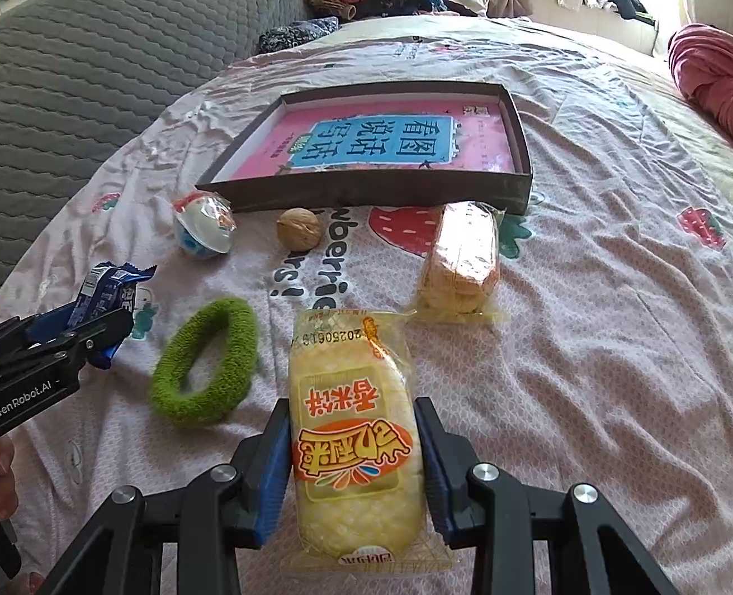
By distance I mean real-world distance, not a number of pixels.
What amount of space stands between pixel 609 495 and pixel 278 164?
39.0 cm

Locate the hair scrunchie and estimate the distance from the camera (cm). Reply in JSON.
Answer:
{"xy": [204, 370], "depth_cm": 18.6}

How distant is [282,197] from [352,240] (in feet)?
0.28

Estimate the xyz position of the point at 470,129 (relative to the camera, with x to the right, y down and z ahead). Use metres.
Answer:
(0.113, -0.183, 0.329)

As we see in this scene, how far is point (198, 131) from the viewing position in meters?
0.48

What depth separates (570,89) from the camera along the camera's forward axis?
15.32 inches

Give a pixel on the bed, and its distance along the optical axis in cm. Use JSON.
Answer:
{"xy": [611, 275], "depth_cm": 18.5}

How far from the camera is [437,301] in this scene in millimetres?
178

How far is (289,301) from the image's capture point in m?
0.22

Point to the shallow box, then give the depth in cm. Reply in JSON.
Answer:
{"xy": [382, 191], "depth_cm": 26.4}

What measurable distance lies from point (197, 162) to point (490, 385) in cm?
44.4

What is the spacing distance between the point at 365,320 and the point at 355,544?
0.08 metres

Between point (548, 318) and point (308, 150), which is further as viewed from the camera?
point (308, 150)

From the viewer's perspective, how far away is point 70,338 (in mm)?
128

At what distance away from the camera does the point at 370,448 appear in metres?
0.09

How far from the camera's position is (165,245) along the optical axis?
0.29 metres

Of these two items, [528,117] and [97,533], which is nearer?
[97,533]

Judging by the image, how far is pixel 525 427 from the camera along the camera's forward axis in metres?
0.14

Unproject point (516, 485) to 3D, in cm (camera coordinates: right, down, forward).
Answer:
(3.6, 4.3, 6.6)

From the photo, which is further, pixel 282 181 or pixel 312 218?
pixel 282 181
